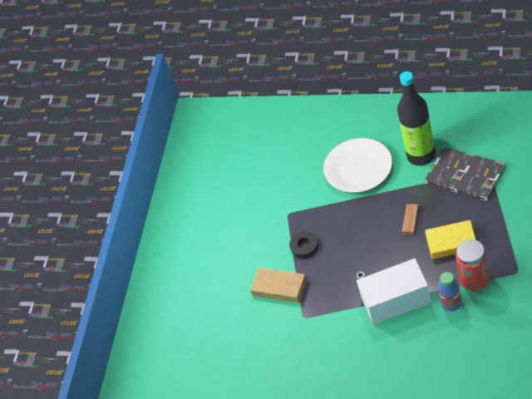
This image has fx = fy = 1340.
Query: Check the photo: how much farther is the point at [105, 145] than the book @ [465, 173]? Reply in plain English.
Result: 1.28 m, approximately.
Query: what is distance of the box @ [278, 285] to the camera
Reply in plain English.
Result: About 3.28 m from the camera.
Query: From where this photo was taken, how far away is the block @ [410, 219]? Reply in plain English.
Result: Looks like 3.33 m.
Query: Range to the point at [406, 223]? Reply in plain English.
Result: 3.33 m, roughly.
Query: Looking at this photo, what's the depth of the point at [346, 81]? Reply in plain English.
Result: Its depth is about 4.61 m.
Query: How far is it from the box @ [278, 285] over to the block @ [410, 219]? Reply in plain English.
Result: They're about 0.37 m apart.
